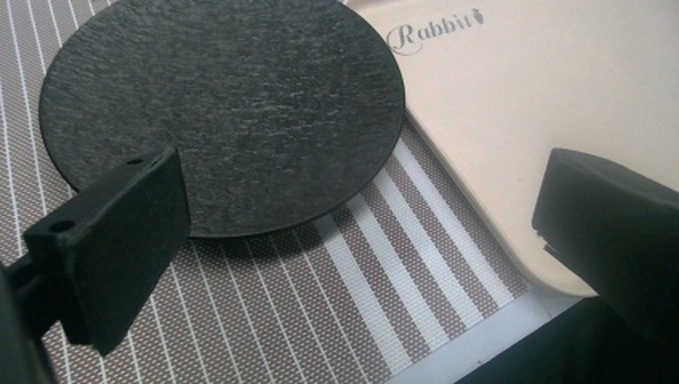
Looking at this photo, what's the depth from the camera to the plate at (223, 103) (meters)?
That's 0.212 m.
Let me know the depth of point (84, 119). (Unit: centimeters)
Maybe 18.5 cm.
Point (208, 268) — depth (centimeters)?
Roughly 17.4 cm from the viewpoint.
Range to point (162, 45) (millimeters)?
The depth is 224 mm.
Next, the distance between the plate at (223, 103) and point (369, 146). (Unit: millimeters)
Just about 93 mm.
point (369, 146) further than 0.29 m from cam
no
